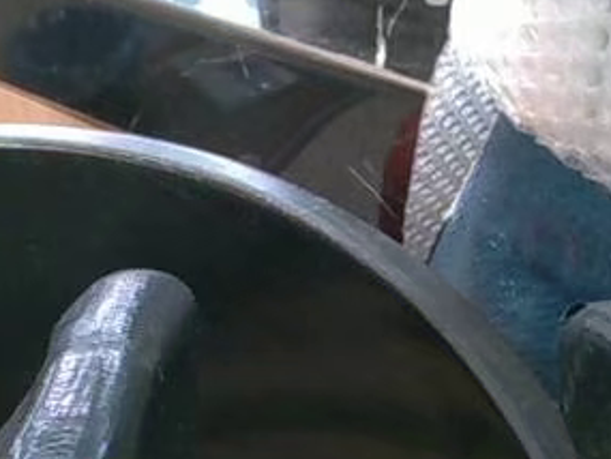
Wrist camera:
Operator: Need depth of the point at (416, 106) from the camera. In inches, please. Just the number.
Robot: 14.8
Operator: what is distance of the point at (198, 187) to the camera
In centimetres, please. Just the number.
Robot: 19.5
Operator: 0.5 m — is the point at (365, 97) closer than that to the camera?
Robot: Yes.
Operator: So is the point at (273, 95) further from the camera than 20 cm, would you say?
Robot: Yes.
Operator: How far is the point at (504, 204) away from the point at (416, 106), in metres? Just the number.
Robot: 0.097
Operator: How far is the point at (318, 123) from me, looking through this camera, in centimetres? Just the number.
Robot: 40.7
